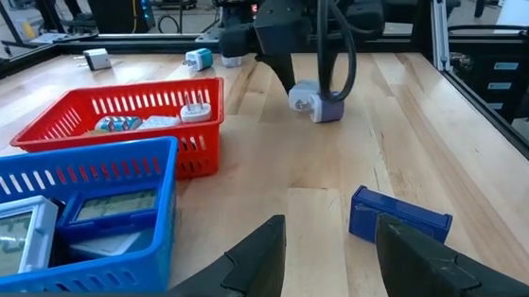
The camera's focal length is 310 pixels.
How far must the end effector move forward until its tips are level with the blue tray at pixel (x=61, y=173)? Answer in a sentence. In the pointing direction, the distance still to close between the jaws and the blue tray at pixel (x=61, y=173) is 10.4 cm.
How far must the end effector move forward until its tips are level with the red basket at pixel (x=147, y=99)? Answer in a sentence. In the pointing direction, the distance still to close between the jaws and the red basket is 23.2 cm.
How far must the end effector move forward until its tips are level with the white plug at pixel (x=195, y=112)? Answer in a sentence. In the pointing direction, the distance still to close between the jaws and the white plug at pixel (x=195, y=112) is 21.3 cm.
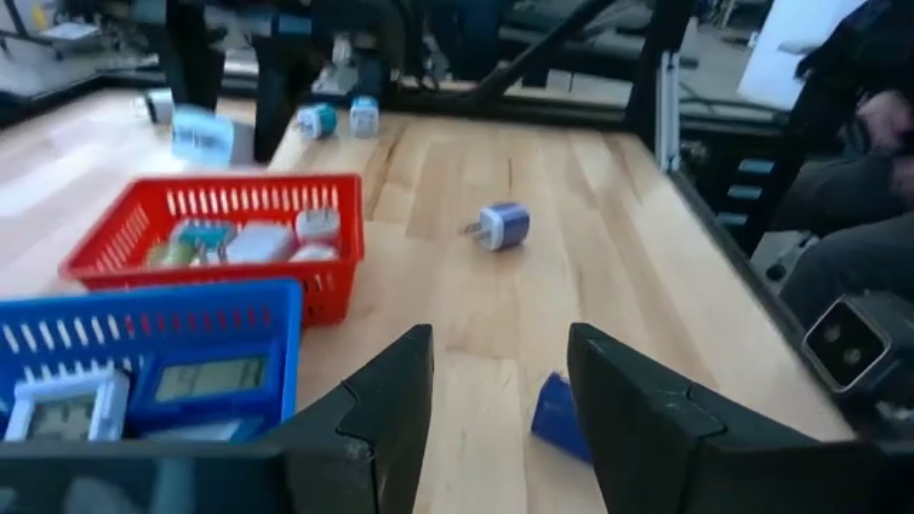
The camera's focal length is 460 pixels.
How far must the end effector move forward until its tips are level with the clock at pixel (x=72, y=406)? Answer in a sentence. In the pointing direction, the distance still to close between the jaws and the clock at pixel (x=72, y=406) is 5.5 cm.
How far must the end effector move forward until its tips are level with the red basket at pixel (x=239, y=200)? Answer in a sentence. In the pointing direction, the distance still to close between the jaws and the red basket is 23.2 cm.
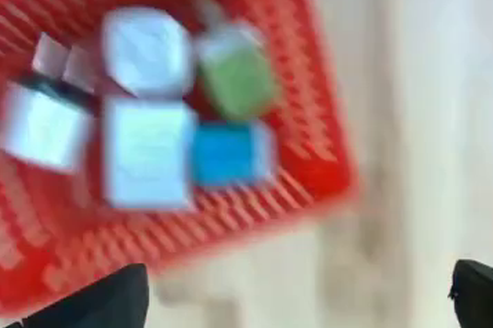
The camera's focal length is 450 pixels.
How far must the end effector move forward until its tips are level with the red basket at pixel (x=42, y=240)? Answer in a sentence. In the pointing direction, the distance still to close between the jaws and the red basket is 9.5 cm.
